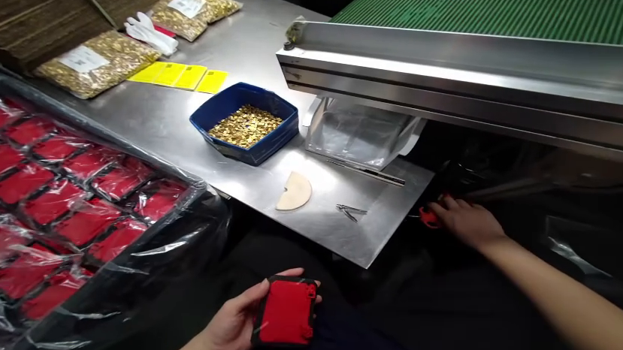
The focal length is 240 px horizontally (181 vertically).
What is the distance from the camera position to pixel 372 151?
0.485m

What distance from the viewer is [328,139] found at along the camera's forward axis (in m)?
0.494

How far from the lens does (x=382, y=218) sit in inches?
17.33

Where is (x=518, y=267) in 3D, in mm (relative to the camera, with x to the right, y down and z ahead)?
(295, 174, 344)

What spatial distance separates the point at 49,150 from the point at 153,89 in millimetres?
260

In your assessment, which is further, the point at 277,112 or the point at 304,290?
the point at 277,112

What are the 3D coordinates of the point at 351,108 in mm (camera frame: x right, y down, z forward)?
(87, -192, 525)

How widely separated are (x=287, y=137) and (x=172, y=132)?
0.248 metres

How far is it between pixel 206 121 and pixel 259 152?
0.143m

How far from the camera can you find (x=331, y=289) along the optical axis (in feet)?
1.412

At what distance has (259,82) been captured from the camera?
56.3cm

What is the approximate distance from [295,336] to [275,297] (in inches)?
2.48

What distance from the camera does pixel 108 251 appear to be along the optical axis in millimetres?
371

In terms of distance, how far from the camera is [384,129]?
20.16 inches

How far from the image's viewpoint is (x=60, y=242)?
1.267 feet

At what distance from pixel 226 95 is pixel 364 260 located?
480 mm

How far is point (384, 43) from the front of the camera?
336mm

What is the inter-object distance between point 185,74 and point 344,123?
0.408 metres

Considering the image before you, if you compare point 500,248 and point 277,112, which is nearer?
point 500,248

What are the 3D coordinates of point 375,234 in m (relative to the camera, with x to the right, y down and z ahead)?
(0.114, 0.140, 0.427)

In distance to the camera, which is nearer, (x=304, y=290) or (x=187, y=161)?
(x=304, y=290)
